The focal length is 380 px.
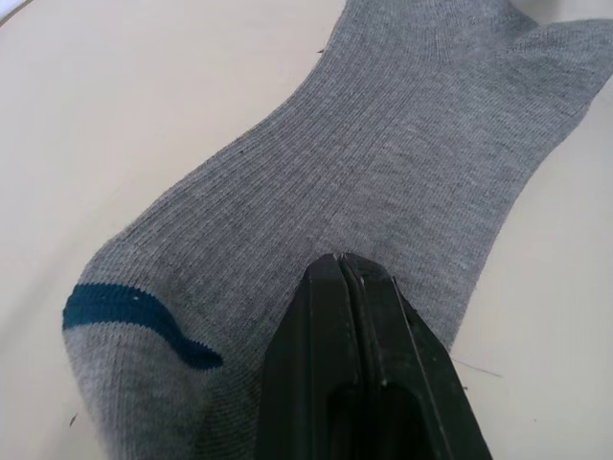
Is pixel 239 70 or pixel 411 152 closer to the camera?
pixel 411 152

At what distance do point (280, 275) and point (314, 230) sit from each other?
0.015 meters

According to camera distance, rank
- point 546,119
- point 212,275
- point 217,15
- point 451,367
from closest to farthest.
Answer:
point 451,367, point 212,275, point 546,119, point 217,15

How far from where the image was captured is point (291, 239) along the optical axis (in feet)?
0.308

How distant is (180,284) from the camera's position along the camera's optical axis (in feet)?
0.263

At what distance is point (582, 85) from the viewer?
0.386 ft

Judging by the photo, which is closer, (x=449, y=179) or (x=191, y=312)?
(x=191, y=312)

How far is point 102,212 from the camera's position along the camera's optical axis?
4.30 inches

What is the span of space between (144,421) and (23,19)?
0.189 m

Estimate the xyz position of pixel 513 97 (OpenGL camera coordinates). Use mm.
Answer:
(63, 40, -116)

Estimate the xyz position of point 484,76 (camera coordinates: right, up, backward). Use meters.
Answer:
(0.056, 0.049, -0.121)

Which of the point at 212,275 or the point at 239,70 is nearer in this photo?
the point at 212,275

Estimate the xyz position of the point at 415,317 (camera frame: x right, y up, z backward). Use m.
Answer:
(0.019, -0.016, -0.069)

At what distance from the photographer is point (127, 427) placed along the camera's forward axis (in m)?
0.061

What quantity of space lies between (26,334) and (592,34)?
0.611 ft

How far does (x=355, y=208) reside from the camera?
0.326 feet

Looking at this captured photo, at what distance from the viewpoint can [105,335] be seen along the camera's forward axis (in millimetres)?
67

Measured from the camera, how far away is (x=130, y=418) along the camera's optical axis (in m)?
0.062

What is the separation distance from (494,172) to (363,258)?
0.158ft

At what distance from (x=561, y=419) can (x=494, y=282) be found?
1.31 inches

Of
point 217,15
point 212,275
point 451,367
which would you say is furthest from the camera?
point 217,15

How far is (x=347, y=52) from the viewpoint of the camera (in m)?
0.124

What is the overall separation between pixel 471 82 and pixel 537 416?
9.5cm
